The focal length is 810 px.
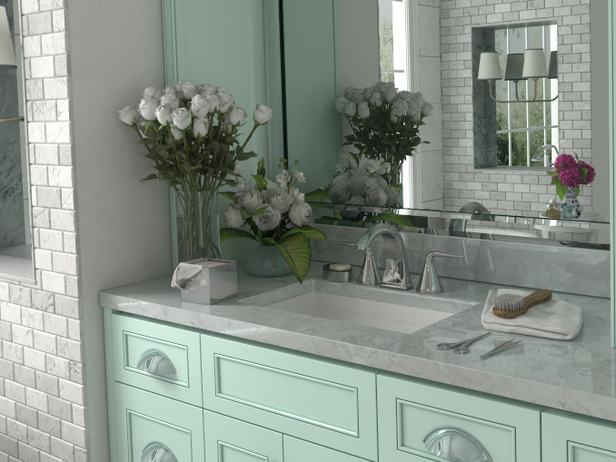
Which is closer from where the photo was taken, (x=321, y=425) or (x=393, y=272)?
(x=321, y=425)

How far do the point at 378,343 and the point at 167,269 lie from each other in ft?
3.51

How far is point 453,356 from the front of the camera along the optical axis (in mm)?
1785

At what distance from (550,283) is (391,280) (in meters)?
0.47

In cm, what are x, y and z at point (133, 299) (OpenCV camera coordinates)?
(-52, 20, 244)

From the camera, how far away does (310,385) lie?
203 cm

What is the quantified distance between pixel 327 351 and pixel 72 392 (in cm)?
102

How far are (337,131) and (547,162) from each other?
78 centimetres

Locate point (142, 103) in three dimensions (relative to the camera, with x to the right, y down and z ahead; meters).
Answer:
(-0.49, -0.38, 2.38)

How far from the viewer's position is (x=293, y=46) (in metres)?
2.85

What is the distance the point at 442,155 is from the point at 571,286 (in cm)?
56

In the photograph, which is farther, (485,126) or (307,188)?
(307,188)

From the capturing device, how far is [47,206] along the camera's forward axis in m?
2.55

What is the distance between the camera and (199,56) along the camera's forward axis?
8.84 feet

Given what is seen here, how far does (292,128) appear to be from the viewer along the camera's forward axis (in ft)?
9.53

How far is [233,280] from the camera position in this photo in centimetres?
240

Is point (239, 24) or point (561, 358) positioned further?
point (239, 24)

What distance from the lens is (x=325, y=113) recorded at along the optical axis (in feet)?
9.16

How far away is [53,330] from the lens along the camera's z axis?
262 centimetres

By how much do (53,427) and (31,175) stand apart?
2.65ft

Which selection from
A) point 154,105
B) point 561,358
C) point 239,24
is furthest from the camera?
point 239,24

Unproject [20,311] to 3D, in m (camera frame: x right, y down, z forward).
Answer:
(-0.94, 0.26, 2.73)

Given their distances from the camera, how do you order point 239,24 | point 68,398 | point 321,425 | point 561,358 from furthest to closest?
point 239,24
point 68,398
point 321,425
point 561,358
